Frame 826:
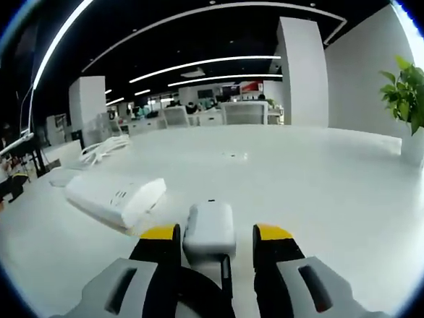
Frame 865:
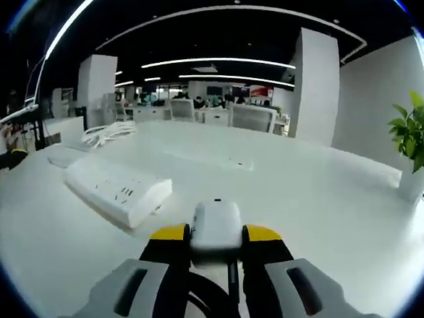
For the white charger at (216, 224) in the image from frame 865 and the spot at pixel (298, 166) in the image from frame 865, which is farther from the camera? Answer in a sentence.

The spot at pixel (298, 166) in the image from frame 865, it's more distant.

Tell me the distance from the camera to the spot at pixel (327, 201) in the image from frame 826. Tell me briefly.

About 164 mm from the camera.

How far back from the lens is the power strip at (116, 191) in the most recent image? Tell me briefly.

158 mm or so.

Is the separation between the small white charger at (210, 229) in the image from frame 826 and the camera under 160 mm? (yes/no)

Yes

